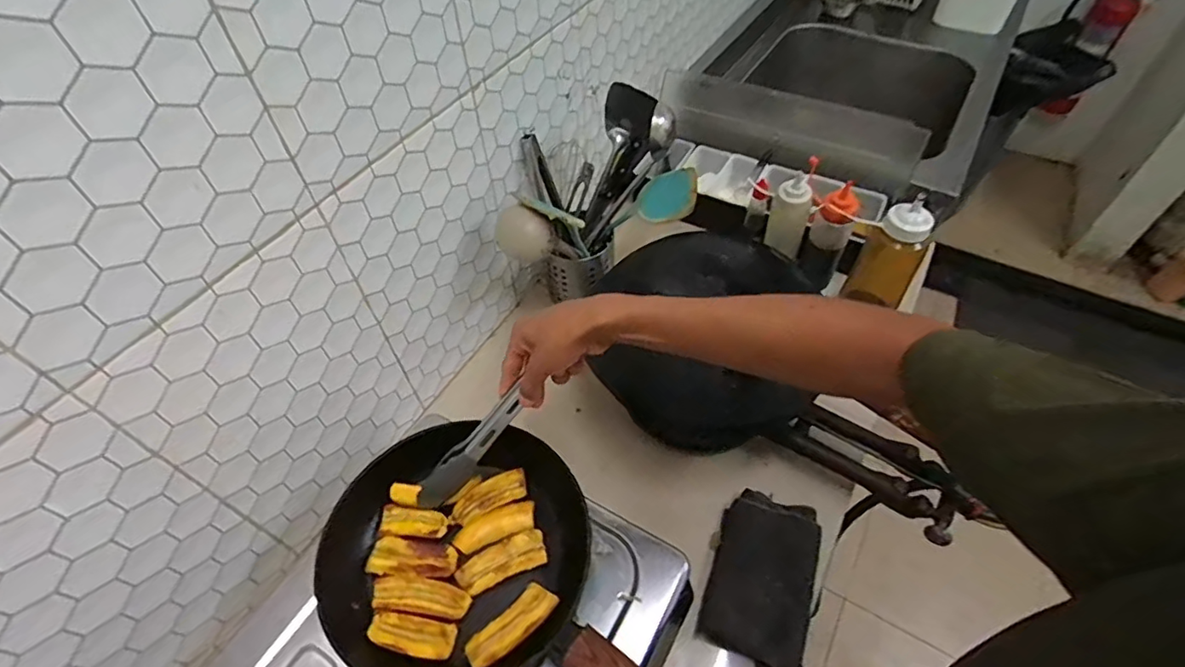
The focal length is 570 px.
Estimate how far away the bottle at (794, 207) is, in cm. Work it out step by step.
Edge pixels: (812, 156), (784, 255)
Physical size ≈ 17.4 cm
Apparent size = √((812 − 784)² + (255 − 156)²) = 103 px
Distance = focal length × physical size ÷ apparent size = 570 × 17.4 ÷ 103 = 96.3 cm
